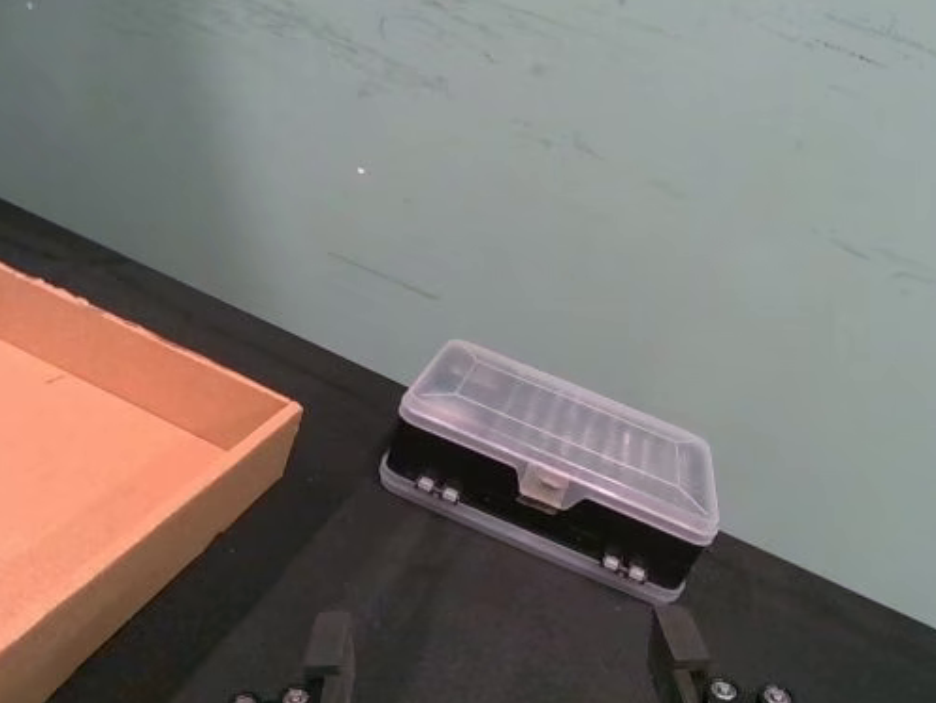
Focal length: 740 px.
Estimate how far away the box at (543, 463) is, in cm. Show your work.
Actual size ≈ 15.1 cm
Edges: (402, 404), (714, 536)
Apparent size = √((714 - 402)² + (536 - 404)²) = 339 px
Distance from the camera = focal length · actual size / apparent size = 740 · 15.1 / 339 = 33.0 cm
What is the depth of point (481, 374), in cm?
38.8
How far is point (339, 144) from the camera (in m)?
0.698
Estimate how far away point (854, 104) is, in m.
0.545
